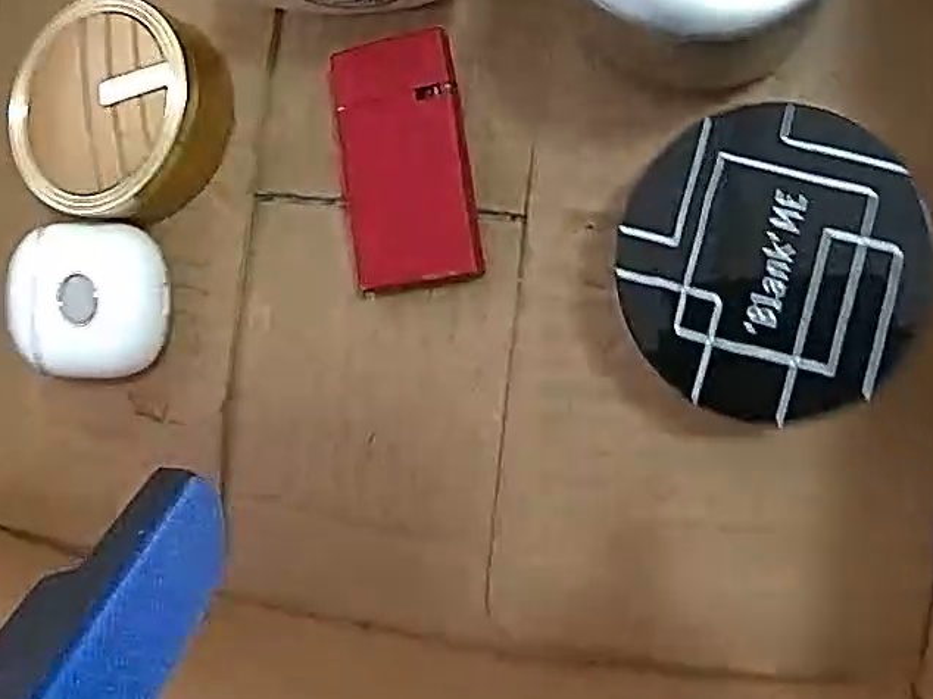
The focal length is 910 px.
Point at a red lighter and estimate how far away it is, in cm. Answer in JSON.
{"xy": [405, 162], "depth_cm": 23.6}
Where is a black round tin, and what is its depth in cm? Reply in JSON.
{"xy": [773, 262], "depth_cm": 19.9}
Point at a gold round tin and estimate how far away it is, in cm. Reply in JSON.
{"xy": [118, 103], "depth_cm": 22.1}
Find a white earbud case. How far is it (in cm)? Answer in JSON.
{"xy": [89, 302], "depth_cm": 22.3}
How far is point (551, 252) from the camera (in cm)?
23.6
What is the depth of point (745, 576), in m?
0.221
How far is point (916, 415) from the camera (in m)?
0.220
